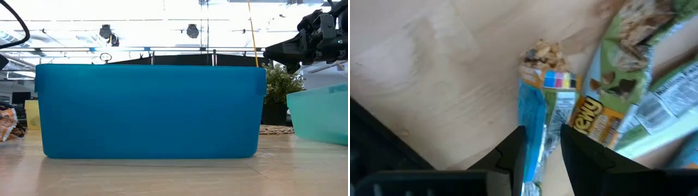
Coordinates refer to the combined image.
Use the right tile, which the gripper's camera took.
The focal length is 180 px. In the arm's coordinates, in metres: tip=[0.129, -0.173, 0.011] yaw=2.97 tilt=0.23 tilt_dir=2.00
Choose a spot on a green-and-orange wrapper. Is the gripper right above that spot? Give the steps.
Green-and-orange wrapper: pixel (622, 82)
Going straight down, the gripper lands at: (541, 130)
Gap right in the picture ~ 0.049 m
Gap up in the picture ~ 0.027 m
Picture right, in the arm's axes = (cos(yaw), sin(yaw)) = (cos(2.97), sin(2.97)) = (-0.985, 0.171)
Picture up, in the arm's axes = (-sin(yaw), cos(yaw)) = (-0.171, -0.985)
Move = gap right * picture right + gap up * picture up = 0.049 * (-0.985, 0.171) + 0.027 * (-0.171, -0.985) = (-0.053, -0.018) m
Goal = tip + move = (0.129, -0.173) + (-0.053, -0.018) = (0.076, -0.191) m
Distance to move = sqrt((-0.053)**2 + (-0.018)**2) = 0.056 m
Lined up (within 0.02 m)? 0.056 >= 0.02, so no
